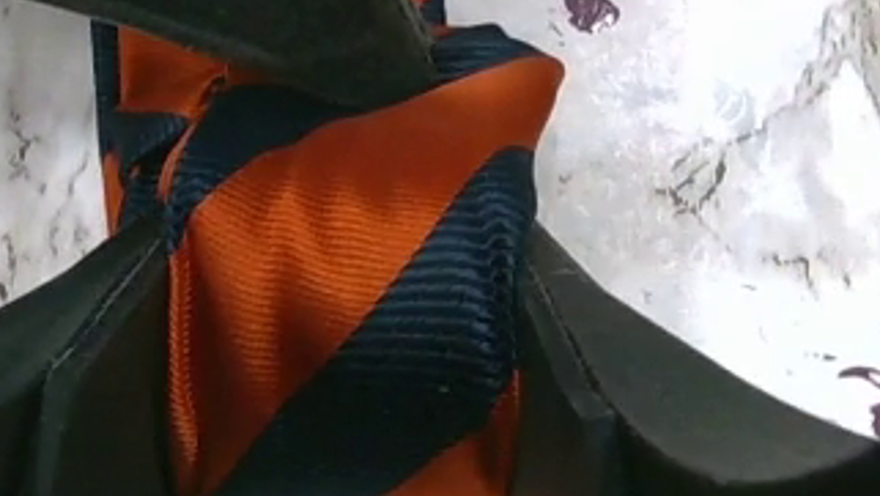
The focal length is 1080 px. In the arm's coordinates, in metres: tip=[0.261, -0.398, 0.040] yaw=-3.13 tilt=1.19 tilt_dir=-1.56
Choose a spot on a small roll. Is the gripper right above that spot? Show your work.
Small roll: at (341, 291)
Spot straight below the gripper: (342, 233)
Offset right in the picture ≈ 0.001 m
Offset up in the picture ≈ -0.011 m
Picture right, in the arm's axes = (cos(yaw), sin(yaw)) = (cos(-3.13), sin(-3.13)) = (-1.000, -0.012)
Picture up, in the arm's axes = (-sin(yaw), cos(yaw)) = (0.012, -1.000)
Move = offset right · picture right + offset up · picture up = 0.001 · (-1.000, -0.012) + (-0.011) · (0.012, -1.000) = (-0.001, 0.011) m
Target = tip + move = (0.261, -0.398) + (-0.001, 0.011) = (0.260, -0.387) m
Length of the move = √((-0.001)² + 0.011²) = 0.011 m
Lined up (within 0.02 m)? 0.011 < 0.02, so yes
